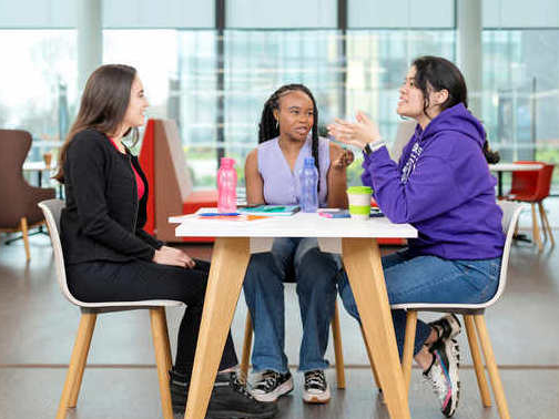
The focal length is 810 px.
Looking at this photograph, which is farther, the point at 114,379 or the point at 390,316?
the point at 114,379

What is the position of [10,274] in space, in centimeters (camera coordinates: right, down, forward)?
(-194, 47, 589)

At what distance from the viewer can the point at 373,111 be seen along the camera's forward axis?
10.4m

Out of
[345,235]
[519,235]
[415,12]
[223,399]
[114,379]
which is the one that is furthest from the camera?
[415,12]

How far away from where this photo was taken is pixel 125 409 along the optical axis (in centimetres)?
290

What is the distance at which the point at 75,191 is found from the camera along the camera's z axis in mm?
2556

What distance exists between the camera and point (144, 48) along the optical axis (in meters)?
10.4

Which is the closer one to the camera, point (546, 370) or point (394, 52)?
point (546, 370)

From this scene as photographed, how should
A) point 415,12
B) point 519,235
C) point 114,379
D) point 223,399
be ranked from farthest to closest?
1. point 415,12
2. point 519,235
3. point 114,379
4. point 223,399

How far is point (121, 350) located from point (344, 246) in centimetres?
157

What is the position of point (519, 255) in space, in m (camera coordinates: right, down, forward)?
(2.01, 0.39, 6.80)

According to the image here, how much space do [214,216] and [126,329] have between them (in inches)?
65.9

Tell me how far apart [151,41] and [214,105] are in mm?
1157

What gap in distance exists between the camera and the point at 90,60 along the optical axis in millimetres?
10379

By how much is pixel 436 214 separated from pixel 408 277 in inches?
8.7

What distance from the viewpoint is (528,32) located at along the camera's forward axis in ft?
34.0

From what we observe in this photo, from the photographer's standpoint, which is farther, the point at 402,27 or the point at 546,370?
the point at 402,27

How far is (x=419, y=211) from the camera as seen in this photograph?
256 cm

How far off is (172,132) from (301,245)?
454 cm

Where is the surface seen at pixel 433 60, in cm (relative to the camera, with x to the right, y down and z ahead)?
(53, -51, 280)

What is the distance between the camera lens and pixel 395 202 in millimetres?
2581

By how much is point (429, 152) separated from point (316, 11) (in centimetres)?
817

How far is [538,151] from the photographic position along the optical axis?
10.3 metres
